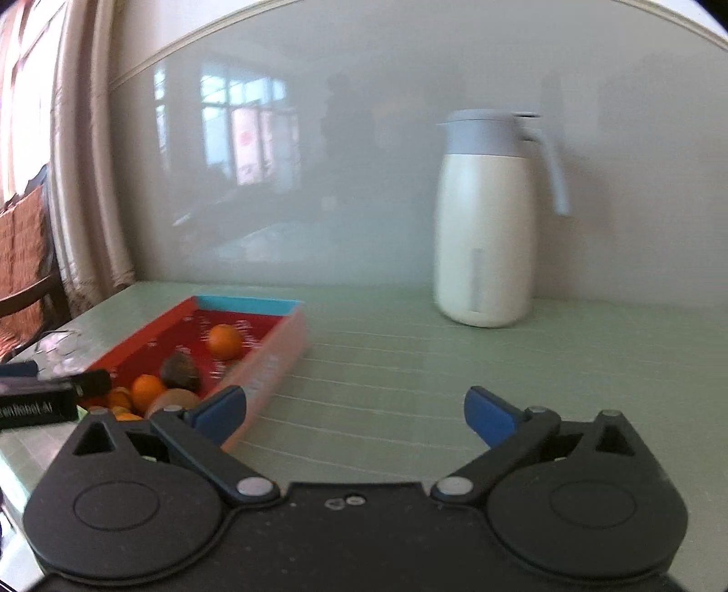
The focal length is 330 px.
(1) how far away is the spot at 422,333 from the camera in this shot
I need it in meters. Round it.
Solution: approximately 0.41 m
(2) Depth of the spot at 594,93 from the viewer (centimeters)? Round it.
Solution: approximately 33 cm
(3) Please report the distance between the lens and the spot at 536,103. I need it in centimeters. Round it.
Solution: approximately 38 cm
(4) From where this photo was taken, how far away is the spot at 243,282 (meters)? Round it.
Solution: approximately 0.65 m
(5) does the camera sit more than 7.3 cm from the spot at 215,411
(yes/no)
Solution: yes
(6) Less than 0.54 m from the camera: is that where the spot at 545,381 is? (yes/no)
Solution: yes
